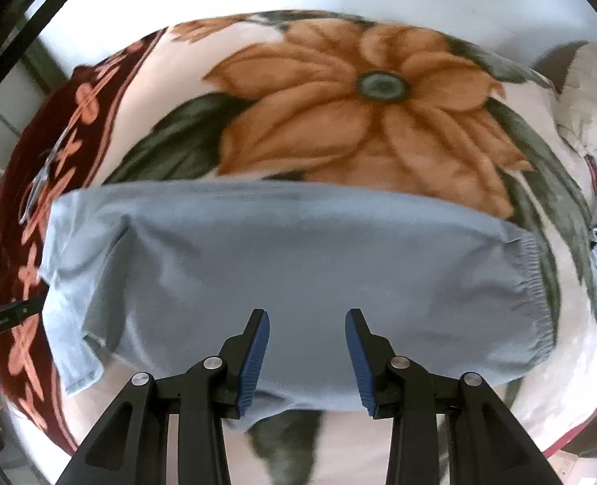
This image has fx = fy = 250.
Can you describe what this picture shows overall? A blue-grey piece of clothing lies spread out on a cream blanket with a large flower, dark green leaves and a dark red border. Two black gripper fingers reach in from the bottom of the view. The light is bright around the top edge.
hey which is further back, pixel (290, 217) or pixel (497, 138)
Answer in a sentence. I think pixel (497, 138).
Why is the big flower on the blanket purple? The big flower isn't purple; it is orange-brown with a dark green centre.
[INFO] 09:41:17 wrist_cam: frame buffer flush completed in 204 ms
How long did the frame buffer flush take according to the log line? 204 ms
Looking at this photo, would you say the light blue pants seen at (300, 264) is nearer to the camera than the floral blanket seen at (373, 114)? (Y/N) Y
